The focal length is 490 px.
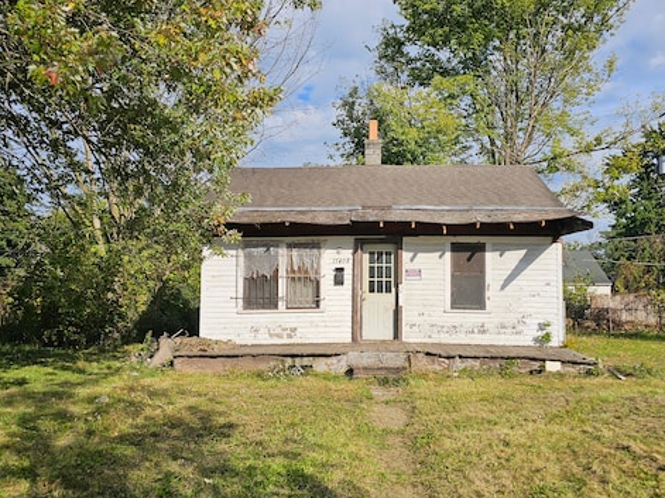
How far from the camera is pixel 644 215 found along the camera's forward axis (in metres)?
46.3

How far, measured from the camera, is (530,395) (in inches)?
313

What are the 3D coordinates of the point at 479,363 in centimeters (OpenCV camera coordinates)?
(308, 240, 1012)

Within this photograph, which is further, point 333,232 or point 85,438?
point 333,232

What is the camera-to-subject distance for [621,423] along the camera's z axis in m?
6.08

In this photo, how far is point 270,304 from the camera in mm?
11531

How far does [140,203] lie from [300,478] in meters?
7.32

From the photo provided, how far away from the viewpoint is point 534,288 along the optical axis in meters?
11.4

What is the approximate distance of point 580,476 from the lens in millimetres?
4528

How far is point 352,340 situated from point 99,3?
794 cm

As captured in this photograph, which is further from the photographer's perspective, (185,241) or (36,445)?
(185,241)

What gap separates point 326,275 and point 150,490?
768cm

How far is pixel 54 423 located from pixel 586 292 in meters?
20.2

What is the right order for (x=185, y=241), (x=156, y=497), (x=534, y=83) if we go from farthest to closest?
(x=534, y=83) > (x=185, y=241) > (x=156, y=497)

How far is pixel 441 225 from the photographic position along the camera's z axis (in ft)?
36.7

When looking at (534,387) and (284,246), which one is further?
(284,246)

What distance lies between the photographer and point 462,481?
14.7ft

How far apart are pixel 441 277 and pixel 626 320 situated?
1185 centimetres

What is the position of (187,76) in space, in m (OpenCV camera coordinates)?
(-1.77, -2.09, 6.21)

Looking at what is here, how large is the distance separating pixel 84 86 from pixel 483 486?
18.3 ft

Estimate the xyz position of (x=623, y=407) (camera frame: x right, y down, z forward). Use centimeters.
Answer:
(420, 228, 689)

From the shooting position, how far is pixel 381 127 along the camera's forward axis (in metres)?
24.7

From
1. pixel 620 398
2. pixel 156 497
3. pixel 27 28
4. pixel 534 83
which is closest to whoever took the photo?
pixel 156 497
